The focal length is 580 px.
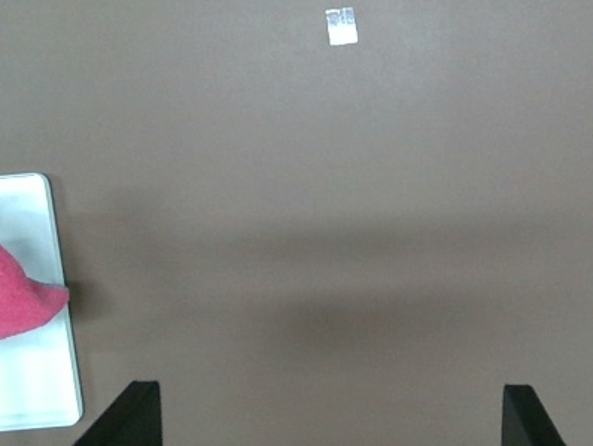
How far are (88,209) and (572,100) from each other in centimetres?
45.3

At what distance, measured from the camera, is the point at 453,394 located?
548 mm

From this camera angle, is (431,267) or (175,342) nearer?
(431,267)

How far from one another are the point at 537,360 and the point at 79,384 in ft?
1.43

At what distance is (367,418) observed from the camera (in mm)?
563

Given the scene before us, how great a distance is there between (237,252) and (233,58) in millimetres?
176

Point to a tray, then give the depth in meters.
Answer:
(33, 379), 0.593 meters

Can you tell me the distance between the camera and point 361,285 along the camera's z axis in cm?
54.0

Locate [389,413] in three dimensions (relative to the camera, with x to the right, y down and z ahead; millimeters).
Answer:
(90, 182, 559)

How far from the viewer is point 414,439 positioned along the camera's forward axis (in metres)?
0.56

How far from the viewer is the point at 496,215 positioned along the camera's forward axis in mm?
512

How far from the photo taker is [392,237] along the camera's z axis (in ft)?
1.73

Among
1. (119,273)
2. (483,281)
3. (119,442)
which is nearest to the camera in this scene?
(119,442)

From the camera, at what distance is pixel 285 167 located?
0.53 metres

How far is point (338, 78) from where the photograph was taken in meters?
0.51

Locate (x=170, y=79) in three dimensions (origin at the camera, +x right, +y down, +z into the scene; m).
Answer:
(-0.112, -0.129, 0.527)

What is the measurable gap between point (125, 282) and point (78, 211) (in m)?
0.08
